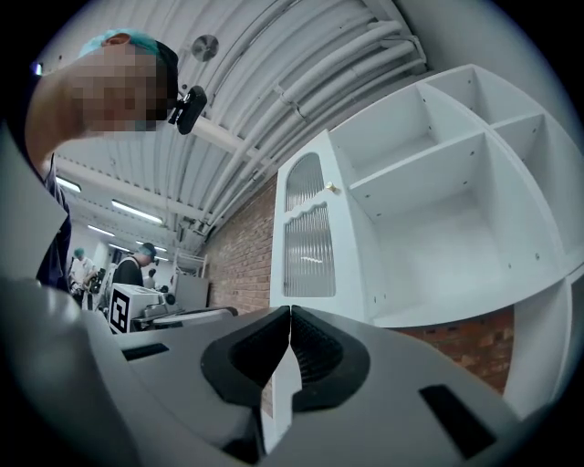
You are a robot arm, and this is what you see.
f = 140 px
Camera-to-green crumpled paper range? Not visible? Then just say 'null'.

null

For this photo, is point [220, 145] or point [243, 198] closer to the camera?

Point [220, 145] sits closer.

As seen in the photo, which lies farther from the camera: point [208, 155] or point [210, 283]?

Point [210, 283].

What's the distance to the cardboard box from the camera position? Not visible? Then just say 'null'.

null

